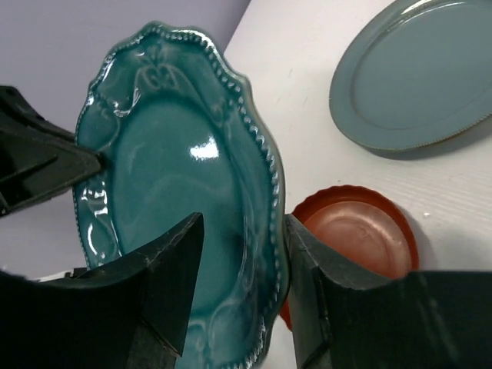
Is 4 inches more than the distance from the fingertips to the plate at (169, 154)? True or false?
True
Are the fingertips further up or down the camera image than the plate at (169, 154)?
Down
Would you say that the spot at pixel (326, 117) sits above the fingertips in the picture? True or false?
True
